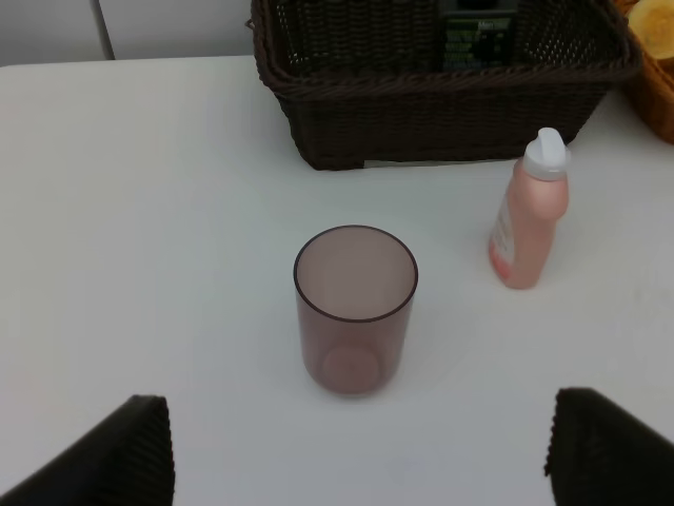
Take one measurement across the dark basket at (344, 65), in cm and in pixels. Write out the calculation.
Actual size ≈ 26.3 cm
Edge pixels: (265, 84), (612, 84)
Apparent size = 612 - 265 = 347 px
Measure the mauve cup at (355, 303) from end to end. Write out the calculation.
Actual size ≈ 10.7 cm
Edge pixels: (355, 226), (355, 394)
Apparent size = 394 - 226 = 168 px
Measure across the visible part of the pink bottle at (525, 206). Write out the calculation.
Actual size ≈ 4.1 cm
Edge pixels: (504, 199), (560, 218)
Apparent size = sqrt((560 - 504)^2 + (218 - 199)^2) = 59 px
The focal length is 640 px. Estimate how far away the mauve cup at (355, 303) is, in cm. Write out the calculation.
Distance = focal length * actual size / apparent size = 640 * 10.7 / 168 = 40.8 cm
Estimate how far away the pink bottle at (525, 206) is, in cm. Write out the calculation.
Distance = focal length * actual size / apparent size = 640 * 4.1 / 59 = 44.5 cm
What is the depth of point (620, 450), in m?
0.095
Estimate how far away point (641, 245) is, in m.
0.506
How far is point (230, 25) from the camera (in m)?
0.669
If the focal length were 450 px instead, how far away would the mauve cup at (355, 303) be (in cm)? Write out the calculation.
Distance = focal length * actual size / apparent size = 450 * 10.7 / 168 = 28.7 cm
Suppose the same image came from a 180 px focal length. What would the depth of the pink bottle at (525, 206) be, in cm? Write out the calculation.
Distance = focal length * actual size / apparent size = 180 * 4.1 / 59 = 12.5 cm
